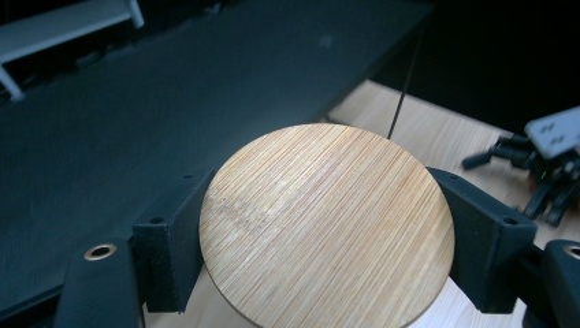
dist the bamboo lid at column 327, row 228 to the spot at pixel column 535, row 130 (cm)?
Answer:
Straight line: 47.3 cm.
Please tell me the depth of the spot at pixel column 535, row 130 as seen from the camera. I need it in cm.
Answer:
The depth is 41.1 cm.
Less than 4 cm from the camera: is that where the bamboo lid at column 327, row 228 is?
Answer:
No.
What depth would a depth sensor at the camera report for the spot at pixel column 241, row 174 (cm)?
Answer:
Depth: 9.1 cm.
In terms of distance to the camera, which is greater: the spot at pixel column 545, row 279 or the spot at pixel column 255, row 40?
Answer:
That would be the spot at pixel column 255, row 40.
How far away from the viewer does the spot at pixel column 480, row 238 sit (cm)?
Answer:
Approximately 7.3 cm.
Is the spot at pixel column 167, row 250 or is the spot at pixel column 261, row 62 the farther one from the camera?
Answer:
The spot at pixel column 261, row 62.
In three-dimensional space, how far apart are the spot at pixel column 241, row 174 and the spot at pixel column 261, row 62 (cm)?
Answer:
Straight line: 22.9 cm.
